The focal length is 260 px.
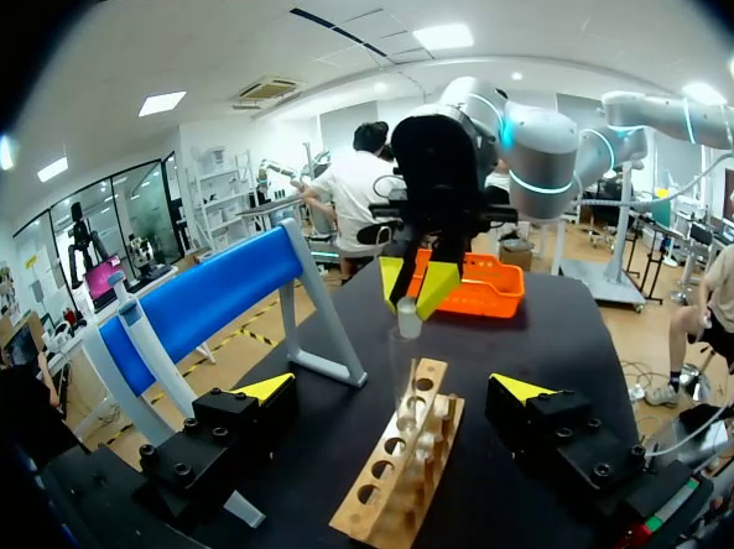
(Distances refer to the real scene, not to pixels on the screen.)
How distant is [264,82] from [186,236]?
3.483 metres

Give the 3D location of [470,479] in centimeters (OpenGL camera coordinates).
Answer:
(11.9, -24.8, -22.7)

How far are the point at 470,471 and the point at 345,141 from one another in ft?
20.957

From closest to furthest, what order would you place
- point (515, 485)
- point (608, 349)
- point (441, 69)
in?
point (515, 485)
point (608, 349)
point (441, 69)

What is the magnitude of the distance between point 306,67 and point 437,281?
12.629 ft

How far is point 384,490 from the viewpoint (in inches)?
6.91

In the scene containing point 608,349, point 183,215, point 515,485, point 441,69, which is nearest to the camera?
point 515,485

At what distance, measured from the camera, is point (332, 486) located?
0.248 metres

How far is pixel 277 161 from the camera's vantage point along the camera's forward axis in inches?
203.21

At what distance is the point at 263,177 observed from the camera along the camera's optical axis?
103.21 inches

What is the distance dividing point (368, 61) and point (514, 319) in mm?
3865

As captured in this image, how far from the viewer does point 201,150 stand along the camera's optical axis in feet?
11.884

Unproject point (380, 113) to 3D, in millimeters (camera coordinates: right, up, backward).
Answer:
(225, 3532, -4963)

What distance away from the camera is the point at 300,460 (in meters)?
0.286

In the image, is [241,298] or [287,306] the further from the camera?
[287,306]

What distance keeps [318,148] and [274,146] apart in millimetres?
1363

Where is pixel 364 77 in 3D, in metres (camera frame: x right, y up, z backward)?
(-0.114, 3.057, -3.231)

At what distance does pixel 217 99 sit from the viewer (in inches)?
112.58

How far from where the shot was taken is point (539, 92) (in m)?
3.242

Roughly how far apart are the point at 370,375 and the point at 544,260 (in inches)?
106.19

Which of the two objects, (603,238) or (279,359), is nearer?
(279,359)

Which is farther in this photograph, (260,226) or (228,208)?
(260,226)

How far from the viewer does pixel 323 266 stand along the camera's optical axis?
2881mm
